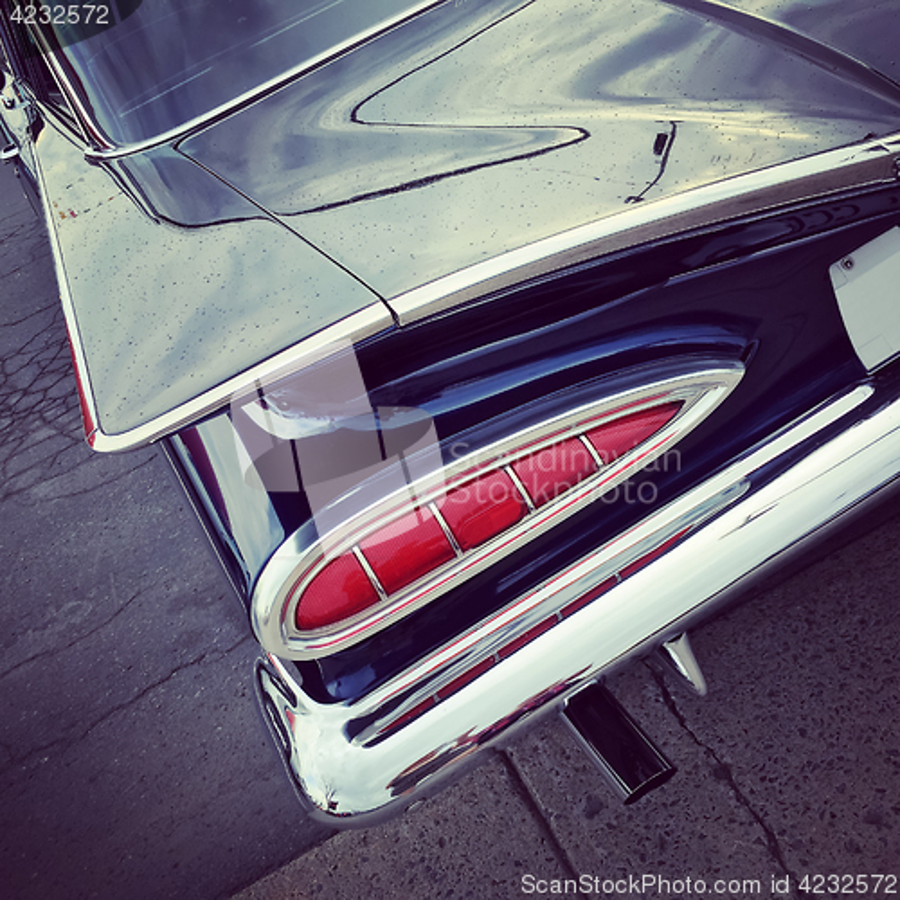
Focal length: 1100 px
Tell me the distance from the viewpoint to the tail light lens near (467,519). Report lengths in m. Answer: Depth: 1.061 m.
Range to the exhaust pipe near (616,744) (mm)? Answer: 1198 mm or so.
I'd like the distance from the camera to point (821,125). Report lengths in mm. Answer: Approximately 1137 mm.
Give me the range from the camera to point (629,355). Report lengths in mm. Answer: The camera is 1106 mm from point (629,355).
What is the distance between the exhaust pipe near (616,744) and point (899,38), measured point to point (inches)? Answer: Around 33.3 in.
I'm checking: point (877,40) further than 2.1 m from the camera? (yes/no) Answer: no
